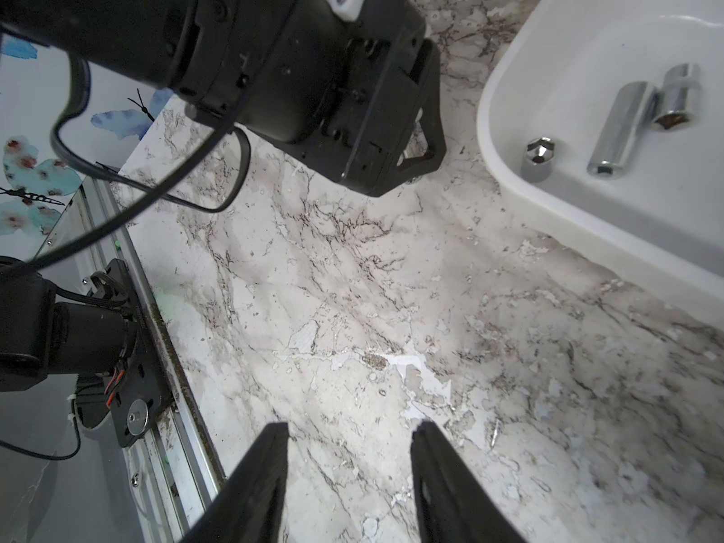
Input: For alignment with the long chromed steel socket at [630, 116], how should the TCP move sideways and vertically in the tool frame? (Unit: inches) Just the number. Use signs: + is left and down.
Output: (-6.1, -3.3)
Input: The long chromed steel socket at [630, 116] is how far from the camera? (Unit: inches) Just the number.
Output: 6.5
